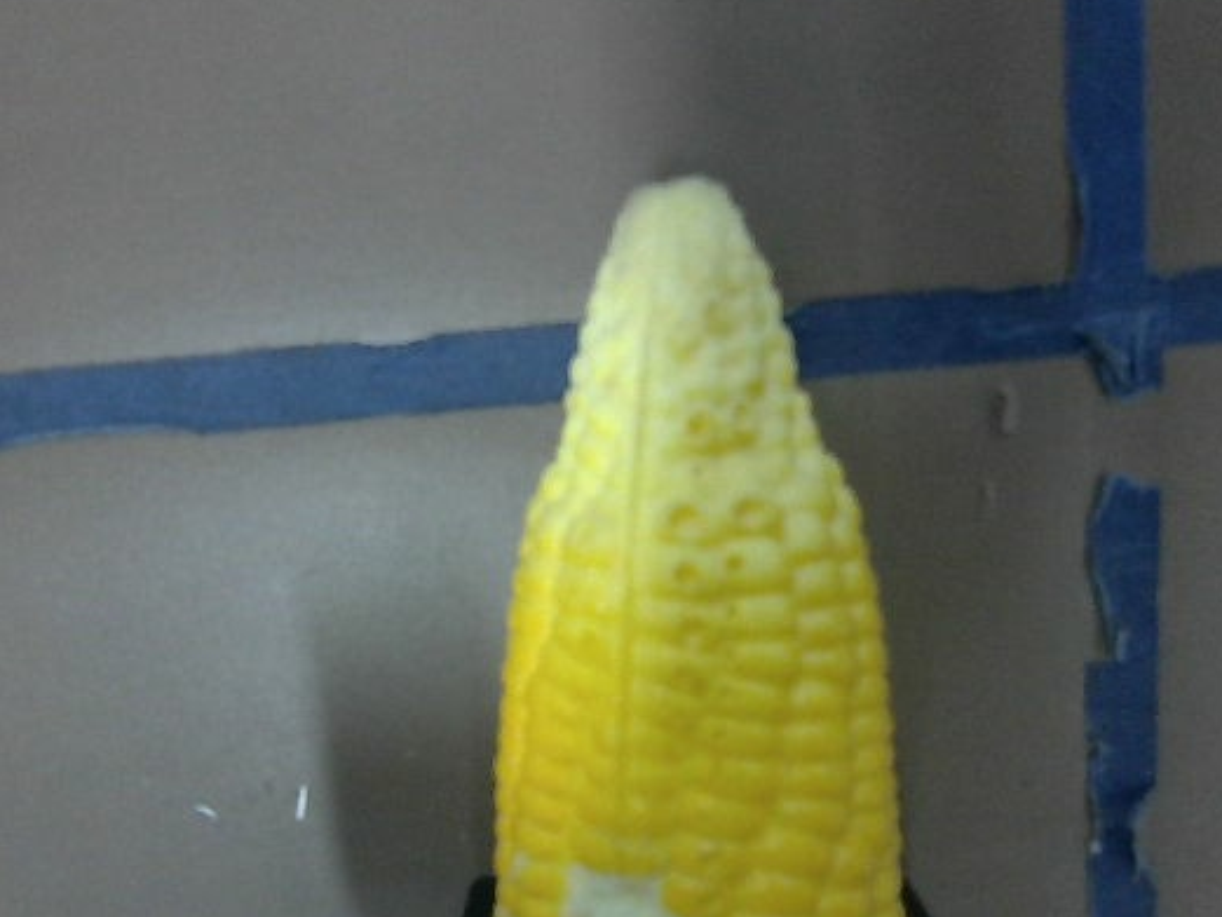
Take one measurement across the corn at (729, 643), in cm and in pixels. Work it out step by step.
True span ~ 4.1 cm
Edges: (507, 643), (885, 643)
Span in the image = 885 - 507 = 378 px
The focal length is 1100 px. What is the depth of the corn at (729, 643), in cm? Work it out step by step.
Depth = focal length * true span / span in the image = 1100 * 4.1 / 378 = 11.9 cm
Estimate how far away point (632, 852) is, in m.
0.112
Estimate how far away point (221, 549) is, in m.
0.156
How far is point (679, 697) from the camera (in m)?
0.110
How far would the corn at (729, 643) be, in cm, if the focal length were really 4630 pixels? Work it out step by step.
Depth = focal length * true span / span in the image = 4630 * 4.1 / 378 = 50.2 cm
